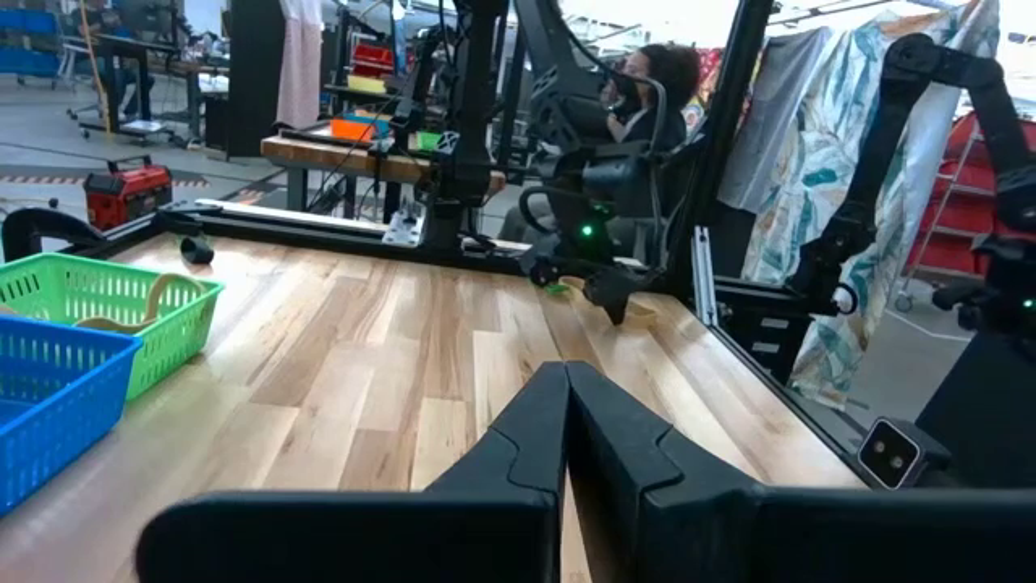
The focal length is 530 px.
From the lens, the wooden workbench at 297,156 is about 169.2 cm away.
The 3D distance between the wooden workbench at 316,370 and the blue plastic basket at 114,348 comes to 14.6 cm.
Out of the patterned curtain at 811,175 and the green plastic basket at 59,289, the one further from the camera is the patterned curtain.
